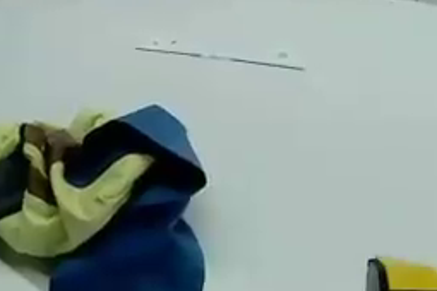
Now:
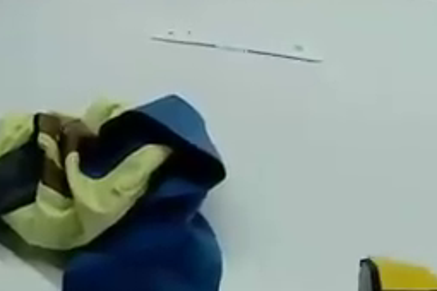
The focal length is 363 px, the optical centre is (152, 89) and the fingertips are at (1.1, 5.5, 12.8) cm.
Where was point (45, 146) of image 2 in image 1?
[30, 156]
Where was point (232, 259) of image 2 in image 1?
[214, 264]
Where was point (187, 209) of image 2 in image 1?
[170, 216]
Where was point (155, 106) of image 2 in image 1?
[136, 116]
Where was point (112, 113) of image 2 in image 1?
[95, 123]
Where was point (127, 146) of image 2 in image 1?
[110, 155]
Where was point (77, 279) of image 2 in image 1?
[63, 286]
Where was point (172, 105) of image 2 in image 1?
[153, 114]
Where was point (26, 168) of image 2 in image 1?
[12, 178]
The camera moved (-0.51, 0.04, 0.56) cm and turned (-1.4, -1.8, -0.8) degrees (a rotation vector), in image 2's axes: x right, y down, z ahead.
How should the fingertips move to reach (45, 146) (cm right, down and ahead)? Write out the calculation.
Match in image 1: (30, 156)
Lens distortion: small
With the camera's turn undone = (30, 156) rotated by (1.4, 1.8, 0.8) degrees = (42, 145)
Shift in x = 42 - 45 = -3 px, too small to triangulate
Estimated depth ≈ 25.8 cm
Right of the camera ≈ -8.0 cm
Down from the camera ≈ 4.2 cm
Offset = (right, down, depth) - fingertips = (-8.0, 4.2, 25.8) - (1.1, 5.5, 12.8) = (-9.1, -1.3, 13.0) cm
Between the fingers? no
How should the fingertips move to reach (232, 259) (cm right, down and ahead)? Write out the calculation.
Match in image 1: (214, 264)
Lens distortion: too large to triangulate
Estimated depth ≈ 22.6 cm
Right of the camera ≈ 5.5 cm
Down from the camera ≈ 11.7 cm
Offset = (right, down, depth) - fingertips = (5.5, 11.7, 22.6) - (1.1, 5.5, 12.8) = (4.4, 6.2, 9.8) cm
Between the fingers? no
